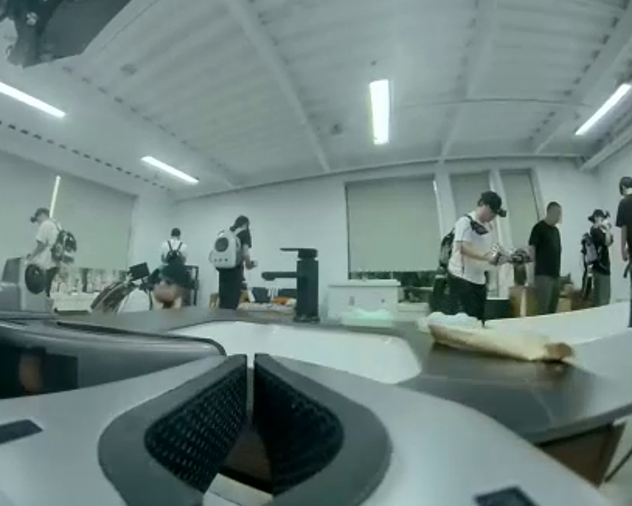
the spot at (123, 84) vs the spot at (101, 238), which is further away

The spot at (101, 238), by depth.

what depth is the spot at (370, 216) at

4.09 meters or so.

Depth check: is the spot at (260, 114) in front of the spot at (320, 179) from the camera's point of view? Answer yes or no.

Yes

